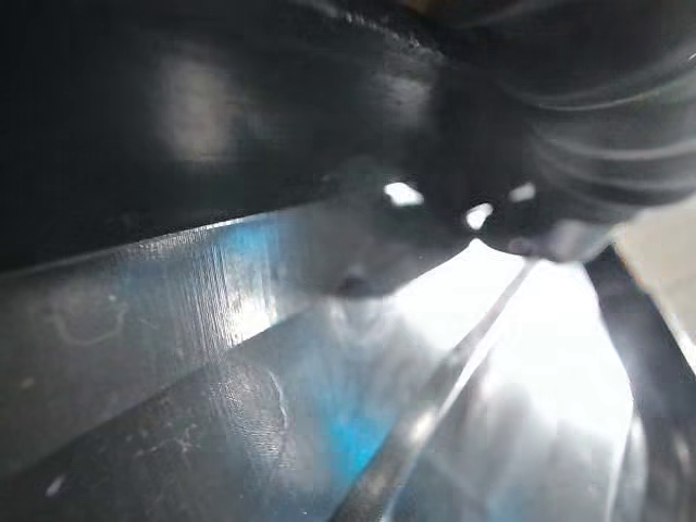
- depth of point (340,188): 0.108 m
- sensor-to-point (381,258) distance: 0.122 m
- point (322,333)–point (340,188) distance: 0.048 m
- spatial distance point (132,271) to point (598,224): 0.149 m
